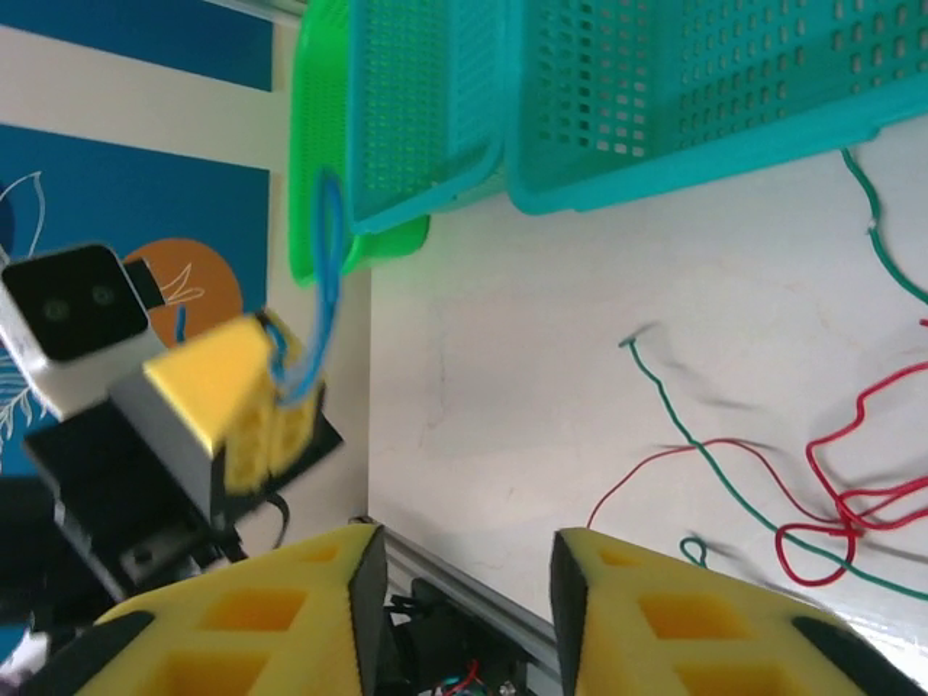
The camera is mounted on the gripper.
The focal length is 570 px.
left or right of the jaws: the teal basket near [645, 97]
right
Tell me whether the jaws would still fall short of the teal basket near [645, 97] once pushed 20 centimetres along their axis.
yes
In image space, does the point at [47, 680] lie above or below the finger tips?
below
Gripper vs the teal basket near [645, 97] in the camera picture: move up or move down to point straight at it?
up
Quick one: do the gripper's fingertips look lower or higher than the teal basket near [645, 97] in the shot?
lower
